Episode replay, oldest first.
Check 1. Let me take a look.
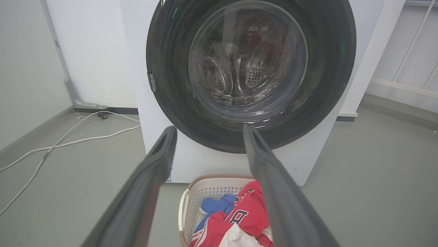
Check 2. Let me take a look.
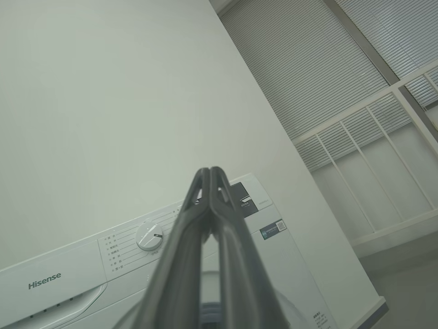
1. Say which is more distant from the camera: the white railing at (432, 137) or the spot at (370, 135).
I think the spot at (370, 135).
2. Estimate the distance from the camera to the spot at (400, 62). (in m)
Close to 1.637 metres.
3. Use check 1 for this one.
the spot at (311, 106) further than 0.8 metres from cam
no
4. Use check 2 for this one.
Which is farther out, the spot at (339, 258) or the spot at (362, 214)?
The spot at (362, 214), I'd say.
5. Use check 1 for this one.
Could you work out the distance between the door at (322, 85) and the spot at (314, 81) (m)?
Estimated: 0.024 metres.
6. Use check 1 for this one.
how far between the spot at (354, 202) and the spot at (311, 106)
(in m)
It's about 0.519 metres.
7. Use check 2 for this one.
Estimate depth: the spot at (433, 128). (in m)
Looks like 1.511 metres.
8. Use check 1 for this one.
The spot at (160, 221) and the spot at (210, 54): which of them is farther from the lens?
the spot at (160, 221)
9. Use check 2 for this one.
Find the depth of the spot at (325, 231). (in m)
Approximately 1.228 metres.
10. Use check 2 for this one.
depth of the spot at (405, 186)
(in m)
It's 1.649 metres away.
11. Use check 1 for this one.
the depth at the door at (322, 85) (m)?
The depth is 0.425 metres.
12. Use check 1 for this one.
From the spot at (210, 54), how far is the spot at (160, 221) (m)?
Just about 0.567 metres.
